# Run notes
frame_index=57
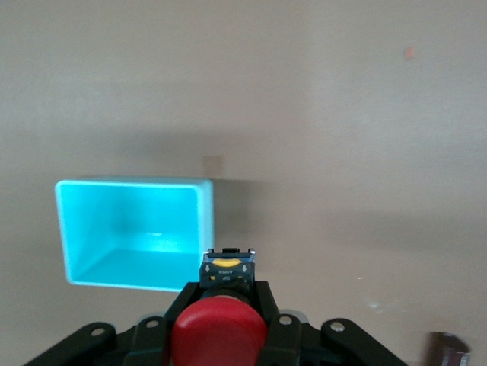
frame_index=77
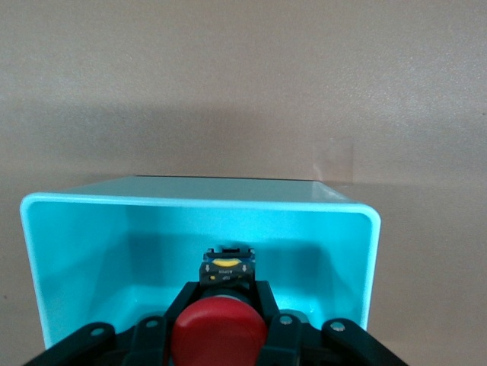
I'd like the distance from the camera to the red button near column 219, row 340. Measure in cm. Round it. I'd say 11 centimetres.
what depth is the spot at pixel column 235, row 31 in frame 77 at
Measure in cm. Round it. That's 16 centimetres.
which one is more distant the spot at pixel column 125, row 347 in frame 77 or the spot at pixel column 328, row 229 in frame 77 Looks like the spot at pixel column 328, row 229 in frame 77.
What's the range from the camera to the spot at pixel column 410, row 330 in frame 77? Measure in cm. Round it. I'd estimate 20 centimetres.
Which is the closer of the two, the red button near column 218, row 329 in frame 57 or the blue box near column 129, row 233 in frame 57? Should be the red button.
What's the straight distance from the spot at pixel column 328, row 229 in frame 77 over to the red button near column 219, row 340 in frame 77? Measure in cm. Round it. About 10 centimetres apart.
